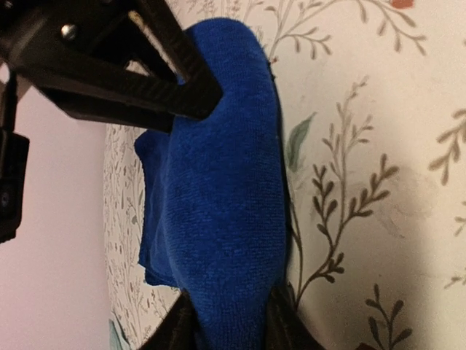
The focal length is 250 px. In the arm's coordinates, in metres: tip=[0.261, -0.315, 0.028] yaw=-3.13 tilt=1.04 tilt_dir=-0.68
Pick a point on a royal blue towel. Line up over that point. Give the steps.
Royal blue towel: at (214, 243)
Going straight down, the gripper lands at: (273, 285)
Offset right in the picture ~ 0.006 m (measured parallel to the ground, though from here the point appears left of the landing spot)
Offset up in the picture ~ 0.025 m
Picture right, in the arm's axes = (cos(yaw), sin(yaw)) = (cos(-3.13), sin(-3.13)) = (-1.000, -0.012)
Picture up, in the arm's axes = (-sin(yaw), cos(yaw)) = (0.012, -1.000)
Move = offset right * picture right + offset up * picture up = 0.006 * (-1.000, -0.012) + 0.025 * (0.012, -1.000) = (-0.006, -0.025) m
New position = tip + move = (0.261, -0.315) + (-0.006, -0.025) = (0.255, -0.340) m
Length of the move = sqrt((-0.006)**2 + (-0.025)**2) = 0.026 m
Lined up before the move (within 0.02 m)? 0.026 >= 0.02, so no
